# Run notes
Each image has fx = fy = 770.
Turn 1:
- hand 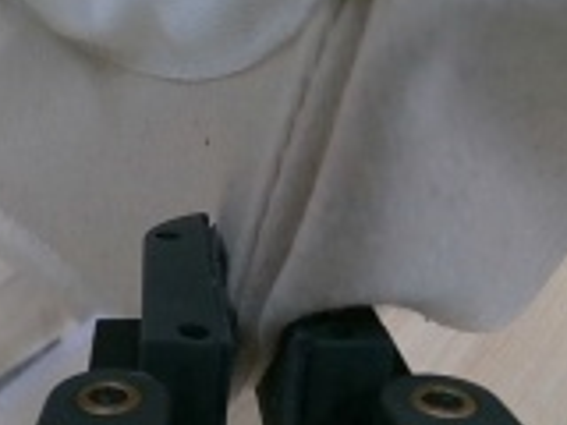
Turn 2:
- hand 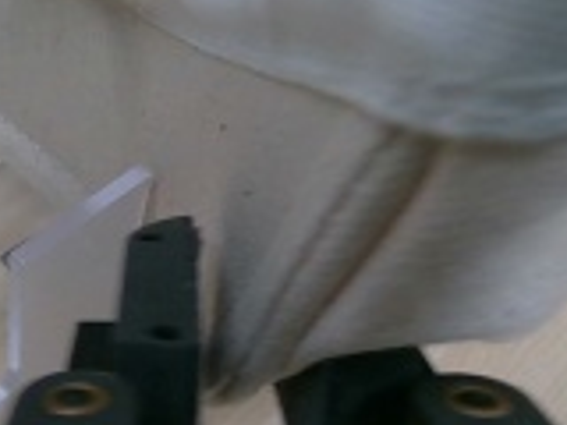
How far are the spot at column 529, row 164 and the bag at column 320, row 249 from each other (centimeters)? 2.2cm
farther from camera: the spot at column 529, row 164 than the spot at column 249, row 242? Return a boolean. false
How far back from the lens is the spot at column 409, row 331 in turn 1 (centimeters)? 25.1cm
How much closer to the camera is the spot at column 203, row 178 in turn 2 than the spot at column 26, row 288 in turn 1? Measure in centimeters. 12.7cm
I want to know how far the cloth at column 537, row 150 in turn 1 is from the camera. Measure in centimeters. 9.0cm
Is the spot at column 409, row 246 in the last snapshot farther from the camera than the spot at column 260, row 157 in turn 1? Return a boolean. false
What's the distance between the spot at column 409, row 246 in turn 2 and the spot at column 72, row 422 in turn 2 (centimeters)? 3.6cm
